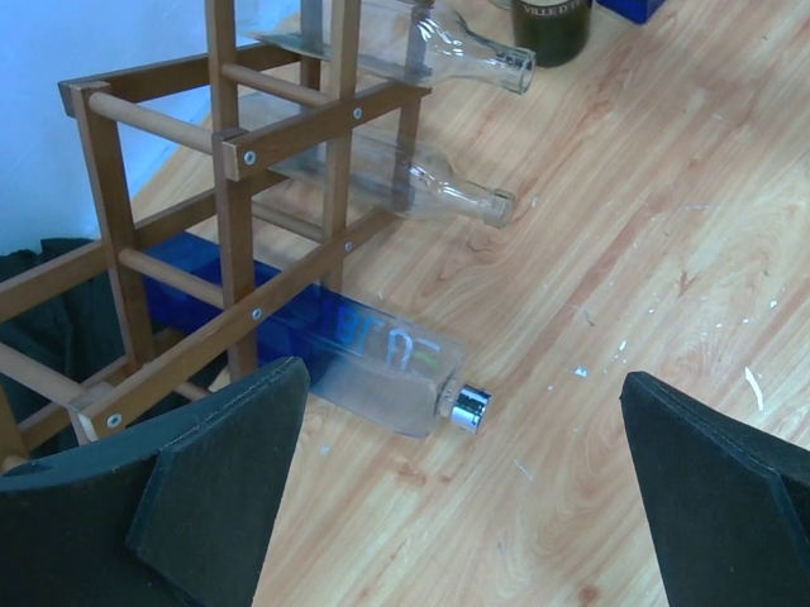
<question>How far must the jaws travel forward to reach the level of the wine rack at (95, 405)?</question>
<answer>Estimated 4.8 cm.</answer>
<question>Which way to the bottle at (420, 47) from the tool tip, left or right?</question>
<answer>It's left for the bottle at (420, 47).</answer>
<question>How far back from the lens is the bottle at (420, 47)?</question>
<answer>Depth: 38.5 cm.</answer>
